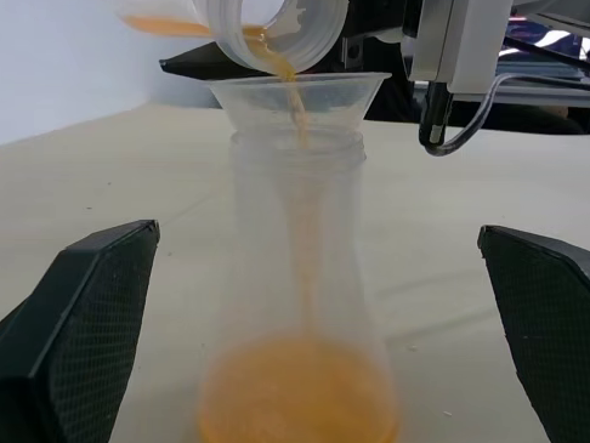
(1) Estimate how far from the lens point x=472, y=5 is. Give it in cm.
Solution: 14.9 centimetres
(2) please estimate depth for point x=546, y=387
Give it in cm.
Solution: 7.8 centimetres
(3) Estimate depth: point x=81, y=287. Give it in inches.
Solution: 2.6 inches
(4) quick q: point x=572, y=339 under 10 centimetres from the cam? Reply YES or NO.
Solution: YES
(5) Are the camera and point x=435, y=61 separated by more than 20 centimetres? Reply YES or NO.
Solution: NO
